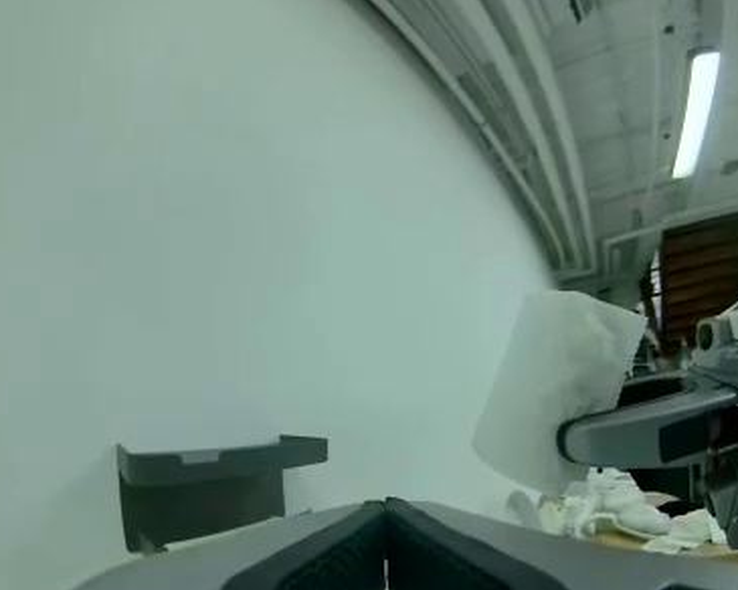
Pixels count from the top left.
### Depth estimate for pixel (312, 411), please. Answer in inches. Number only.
14.6

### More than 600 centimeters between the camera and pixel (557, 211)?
no

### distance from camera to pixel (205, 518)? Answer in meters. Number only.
0.227

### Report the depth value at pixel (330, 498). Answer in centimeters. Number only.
34.3

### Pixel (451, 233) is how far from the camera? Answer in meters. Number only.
0.951

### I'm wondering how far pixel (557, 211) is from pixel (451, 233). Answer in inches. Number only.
82.0

